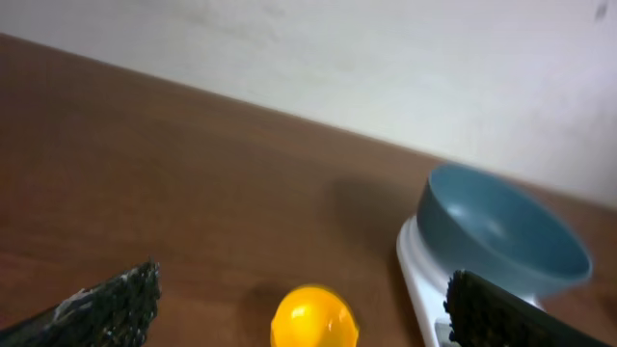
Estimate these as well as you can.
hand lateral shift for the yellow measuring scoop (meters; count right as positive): 0.004
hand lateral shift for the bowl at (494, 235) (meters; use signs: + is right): 0.234
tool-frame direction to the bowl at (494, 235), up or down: down
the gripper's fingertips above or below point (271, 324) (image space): above
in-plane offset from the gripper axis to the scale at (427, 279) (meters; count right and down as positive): [0.123, 0.167]
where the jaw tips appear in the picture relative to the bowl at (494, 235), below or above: below
